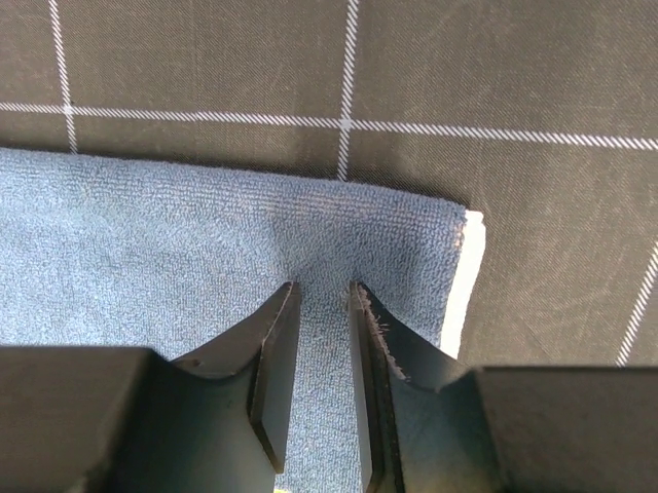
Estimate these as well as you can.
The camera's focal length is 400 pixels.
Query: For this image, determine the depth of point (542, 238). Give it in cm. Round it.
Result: 13 centimeters
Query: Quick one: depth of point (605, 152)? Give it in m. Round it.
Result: 0.12 meters
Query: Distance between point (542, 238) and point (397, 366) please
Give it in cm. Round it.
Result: 9 centimeters
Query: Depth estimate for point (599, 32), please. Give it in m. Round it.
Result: 0.11 meters
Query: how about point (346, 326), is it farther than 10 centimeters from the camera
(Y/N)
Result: Y
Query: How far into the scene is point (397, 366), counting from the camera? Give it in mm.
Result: 75 millimeters
